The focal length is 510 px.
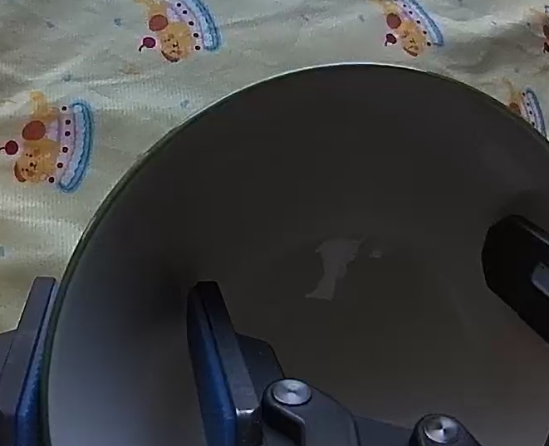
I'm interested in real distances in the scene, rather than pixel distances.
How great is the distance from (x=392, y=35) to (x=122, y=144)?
0.466 ft

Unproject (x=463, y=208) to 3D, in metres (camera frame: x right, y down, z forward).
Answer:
(0.047, -0.002, 0.120)

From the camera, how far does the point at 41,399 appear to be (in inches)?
3.05

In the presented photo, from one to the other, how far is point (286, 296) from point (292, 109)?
0.04 metres

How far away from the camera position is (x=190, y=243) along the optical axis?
108mm

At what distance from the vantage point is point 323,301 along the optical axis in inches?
4.99

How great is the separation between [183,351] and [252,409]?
0.04m

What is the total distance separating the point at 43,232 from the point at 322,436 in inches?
5.54

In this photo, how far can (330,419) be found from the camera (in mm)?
77

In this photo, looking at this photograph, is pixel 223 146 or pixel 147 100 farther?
pixel 147 100

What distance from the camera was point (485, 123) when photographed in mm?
109

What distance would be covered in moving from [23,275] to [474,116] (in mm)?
155

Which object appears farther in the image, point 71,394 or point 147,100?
point 147,100

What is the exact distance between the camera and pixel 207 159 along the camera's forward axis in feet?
0.34

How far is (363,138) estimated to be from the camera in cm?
11.4

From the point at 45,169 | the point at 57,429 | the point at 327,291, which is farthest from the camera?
the point at 45,169

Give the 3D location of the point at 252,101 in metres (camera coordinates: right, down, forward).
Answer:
(-0.004, -0.025, 0.103)

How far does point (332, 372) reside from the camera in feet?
0.42

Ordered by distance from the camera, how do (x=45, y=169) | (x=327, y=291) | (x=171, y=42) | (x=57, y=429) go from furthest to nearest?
(x=171, y=42) > (x=45, y=169) > (x=327, y=291) > (x=57, y=429)

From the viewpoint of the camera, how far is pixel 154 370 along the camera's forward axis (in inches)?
4.11

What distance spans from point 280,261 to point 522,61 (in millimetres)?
221

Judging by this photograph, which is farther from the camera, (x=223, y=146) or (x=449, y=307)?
(x=449, y=307)

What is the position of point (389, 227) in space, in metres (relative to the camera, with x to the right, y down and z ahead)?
(0.029, 0.002, 0.125)
